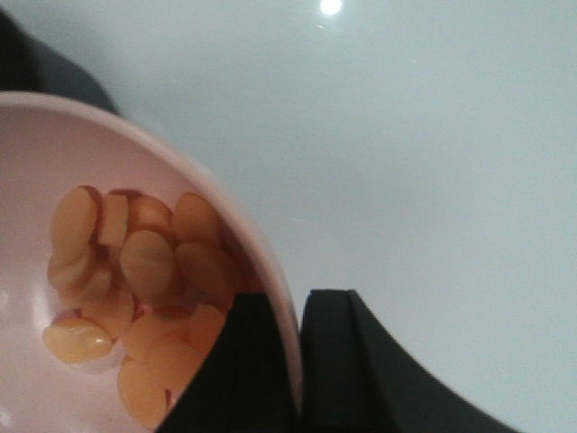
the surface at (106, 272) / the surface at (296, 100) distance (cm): 18
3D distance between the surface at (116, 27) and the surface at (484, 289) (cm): 30
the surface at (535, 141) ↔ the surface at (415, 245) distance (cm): 9
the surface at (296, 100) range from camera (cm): 29
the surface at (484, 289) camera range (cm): 26
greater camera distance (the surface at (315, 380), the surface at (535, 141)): surface at (535, 141)
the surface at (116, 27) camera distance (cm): 32
